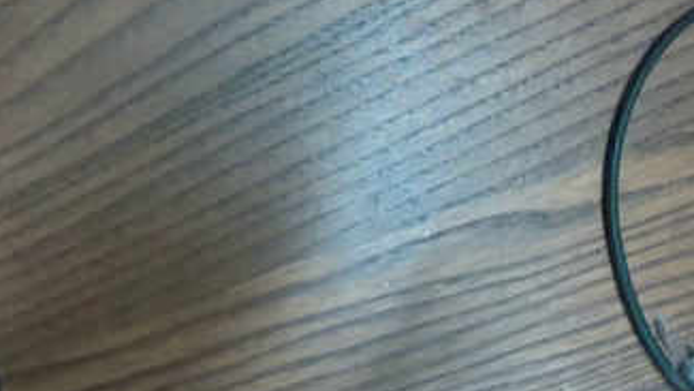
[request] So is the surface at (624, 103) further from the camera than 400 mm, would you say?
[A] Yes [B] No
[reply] [B] No
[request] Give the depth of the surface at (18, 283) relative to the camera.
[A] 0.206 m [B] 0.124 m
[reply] [A] 0.206 m
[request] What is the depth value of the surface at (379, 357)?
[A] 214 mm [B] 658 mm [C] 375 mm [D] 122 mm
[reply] [A] 214 mm
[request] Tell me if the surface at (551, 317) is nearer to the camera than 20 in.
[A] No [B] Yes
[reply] [B] Yes
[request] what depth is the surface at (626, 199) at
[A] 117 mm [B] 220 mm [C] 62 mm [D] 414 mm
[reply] [B] 220 mm
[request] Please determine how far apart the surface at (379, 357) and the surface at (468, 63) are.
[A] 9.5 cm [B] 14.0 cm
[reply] [A] 9.5 cm
